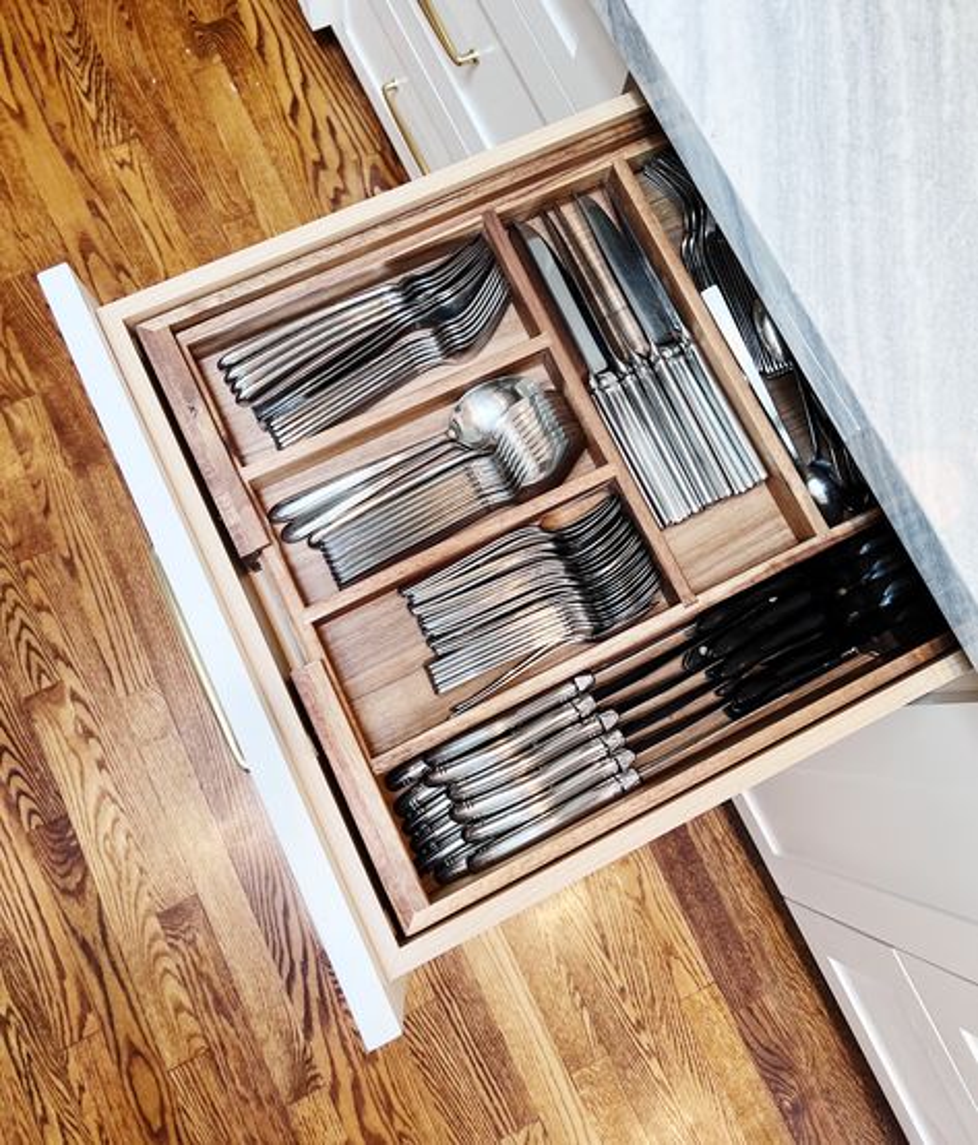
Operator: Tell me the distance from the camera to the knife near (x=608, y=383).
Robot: ~112.7 centimetres
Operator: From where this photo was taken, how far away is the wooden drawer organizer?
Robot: ~115.3 centimetres
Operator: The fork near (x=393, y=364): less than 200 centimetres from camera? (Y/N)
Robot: Y
